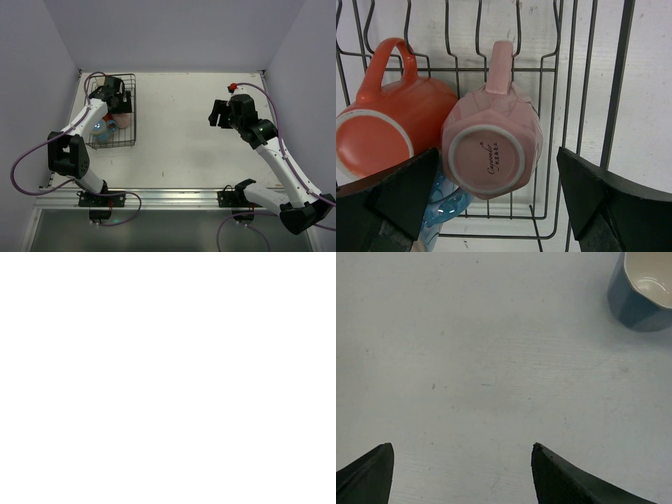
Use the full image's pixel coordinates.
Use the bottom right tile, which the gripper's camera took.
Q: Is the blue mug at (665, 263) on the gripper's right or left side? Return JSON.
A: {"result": "right"}
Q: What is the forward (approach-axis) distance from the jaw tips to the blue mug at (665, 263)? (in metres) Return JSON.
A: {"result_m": 0.194}
